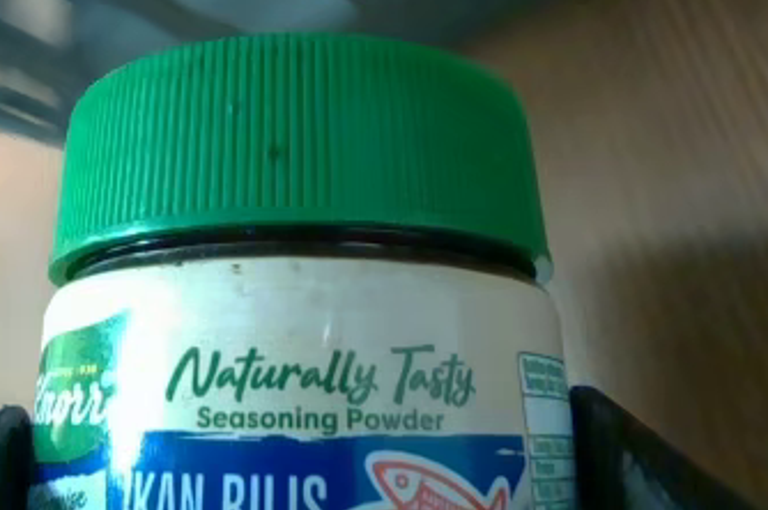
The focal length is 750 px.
the bottle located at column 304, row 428 depth estimate: 0.068 m
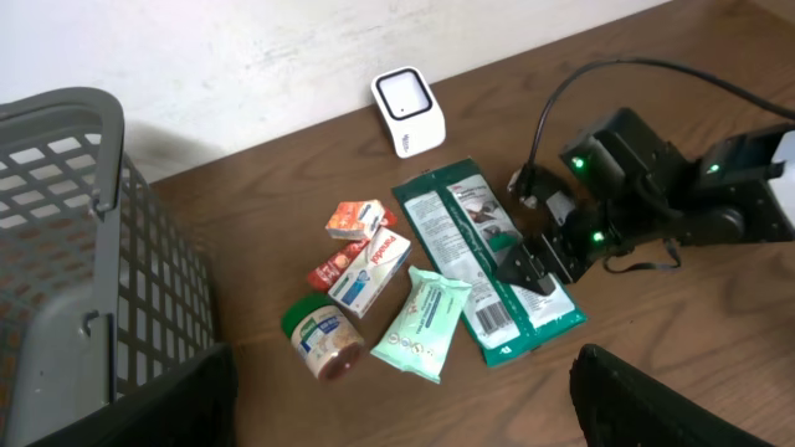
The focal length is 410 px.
the packet located at column 413, row 348 depth estimate: 0.474 m
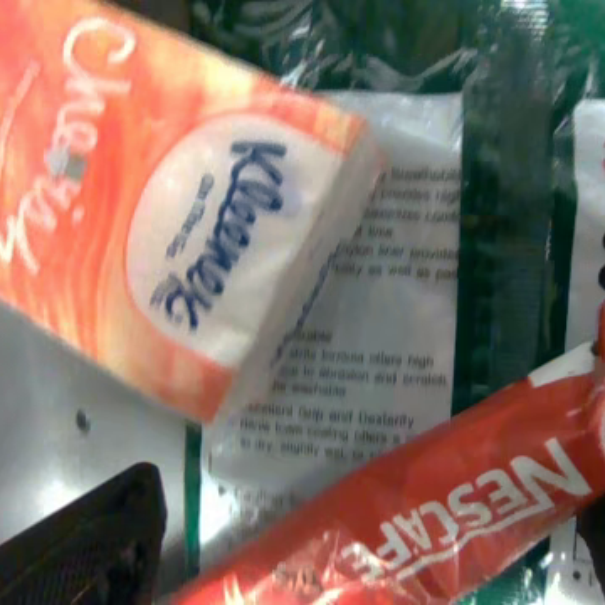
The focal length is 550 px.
the red-and-white packet depth estimate: 0.084 m
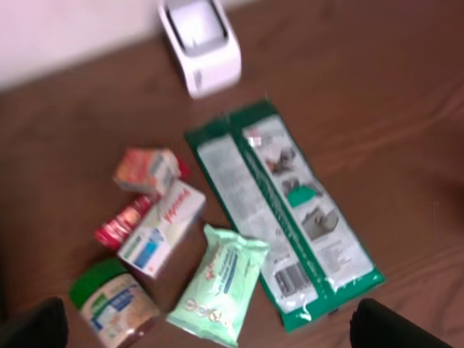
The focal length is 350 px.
the red-and-white packet located at column 113, row 233 depth estimate: 0.448 m
